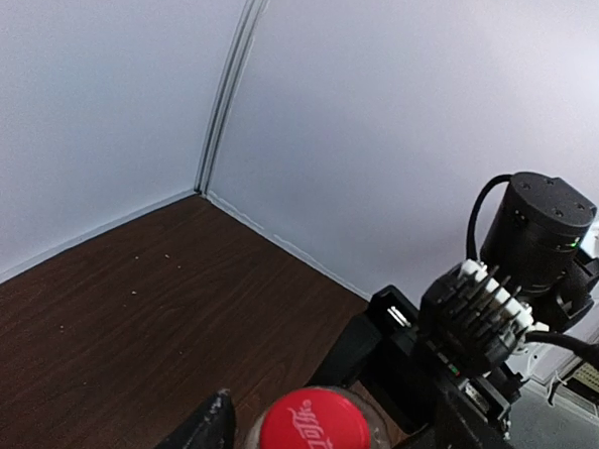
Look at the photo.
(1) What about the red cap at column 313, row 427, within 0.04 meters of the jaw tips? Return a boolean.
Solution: true
